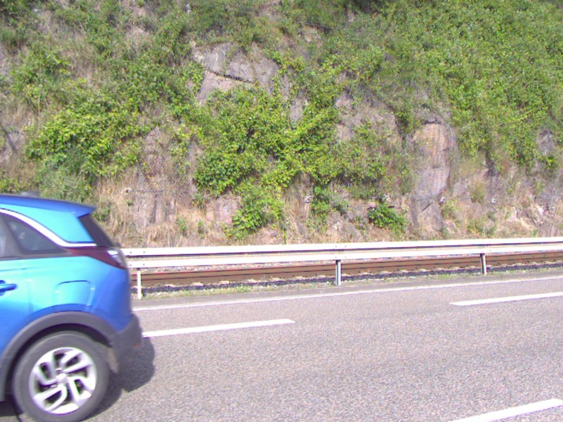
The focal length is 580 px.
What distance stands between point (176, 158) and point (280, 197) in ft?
11.8

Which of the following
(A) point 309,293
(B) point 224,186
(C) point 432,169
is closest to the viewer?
(A) point 309,293

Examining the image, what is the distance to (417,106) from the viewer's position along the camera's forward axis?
21183 mm

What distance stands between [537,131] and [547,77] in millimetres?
2962

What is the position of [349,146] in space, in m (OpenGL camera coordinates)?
(2.26, 2.07, -19.60)

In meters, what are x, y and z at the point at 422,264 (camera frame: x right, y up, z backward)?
(3.21, -1.17, -13.54)

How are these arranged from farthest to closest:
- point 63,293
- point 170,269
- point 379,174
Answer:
1. point 379,174
2. point 170,269
3. point 63,293

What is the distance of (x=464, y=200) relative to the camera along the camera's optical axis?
75.3 ft

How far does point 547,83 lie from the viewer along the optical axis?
84.5 feet

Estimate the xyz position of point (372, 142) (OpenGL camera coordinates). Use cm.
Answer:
(307, 222, -1999)

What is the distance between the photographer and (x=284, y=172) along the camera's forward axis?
18.1 metres

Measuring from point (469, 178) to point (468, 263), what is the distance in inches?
378

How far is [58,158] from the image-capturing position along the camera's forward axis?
1446cm

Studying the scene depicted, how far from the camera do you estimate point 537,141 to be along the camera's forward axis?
2516 centimetres

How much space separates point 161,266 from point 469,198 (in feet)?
66.7

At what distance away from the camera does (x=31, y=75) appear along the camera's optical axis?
14.5 m

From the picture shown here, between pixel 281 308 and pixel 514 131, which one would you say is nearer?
pixel 281 308

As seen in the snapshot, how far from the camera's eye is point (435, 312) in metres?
7.83

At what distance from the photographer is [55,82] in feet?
47.2

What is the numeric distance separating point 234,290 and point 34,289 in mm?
1504

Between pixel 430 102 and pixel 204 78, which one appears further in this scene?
pixel 430 102

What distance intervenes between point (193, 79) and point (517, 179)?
48.0ft

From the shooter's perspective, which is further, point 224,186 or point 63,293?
point 224,186
